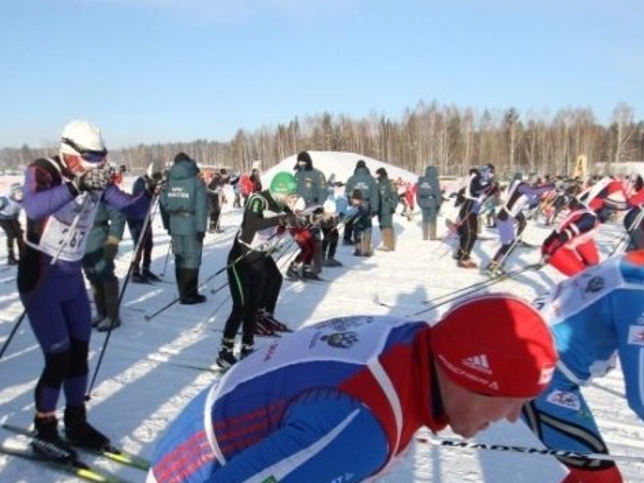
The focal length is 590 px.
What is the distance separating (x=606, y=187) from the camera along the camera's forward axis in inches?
412

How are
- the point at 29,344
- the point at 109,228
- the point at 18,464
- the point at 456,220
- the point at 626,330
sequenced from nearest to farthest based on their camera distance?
the point at 626,330 → the point at 18,464 → the point at 29,344 → the point at 109,228 → the point at 456,220

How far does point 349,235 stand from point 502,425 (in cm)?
1116

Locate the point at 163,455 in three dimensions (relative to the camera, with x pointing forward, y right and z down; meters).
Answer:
(1.95, -0.53, 0.72)

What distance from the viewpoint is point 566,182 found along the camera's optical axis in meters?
30.3

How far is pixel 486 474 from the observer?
158 inches

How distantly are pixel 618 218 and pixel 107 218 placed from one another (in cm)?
2437

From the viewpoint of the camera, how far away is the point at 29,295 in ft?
13.6

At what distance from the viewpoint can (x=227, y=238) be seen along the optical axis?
17181 millimetres

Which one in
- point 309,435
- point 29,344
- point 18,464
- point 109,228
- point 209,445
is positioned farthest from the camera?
point 109,228

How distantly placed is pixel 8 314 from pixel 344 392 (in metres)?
8.35

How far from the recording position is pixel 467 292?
10.1m

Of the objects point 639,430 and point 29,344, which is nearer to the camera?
point 639,430

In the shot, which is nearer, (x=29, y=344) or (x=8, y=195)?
(x=29, y=344)

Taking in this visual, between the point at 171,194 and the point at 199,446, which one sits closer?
the point at 199,446

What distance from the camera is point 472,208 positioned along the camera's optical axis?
44.0 feet

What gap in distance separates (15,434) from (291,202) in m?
3.77

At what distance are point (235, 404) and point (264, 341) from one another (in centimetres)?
576

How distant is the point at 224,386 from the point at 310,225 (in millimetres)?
7039

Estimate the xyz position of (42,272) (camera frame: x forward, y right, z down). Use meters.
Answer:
(4.16, -1.90, 0.22)

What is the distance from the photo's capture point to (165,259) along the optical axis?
12.7 metres

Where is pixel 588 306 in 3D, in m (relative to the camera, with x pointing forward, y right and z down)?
(2.82, 1.32, 0.32)

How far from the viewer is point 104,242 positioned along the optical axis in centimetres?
777
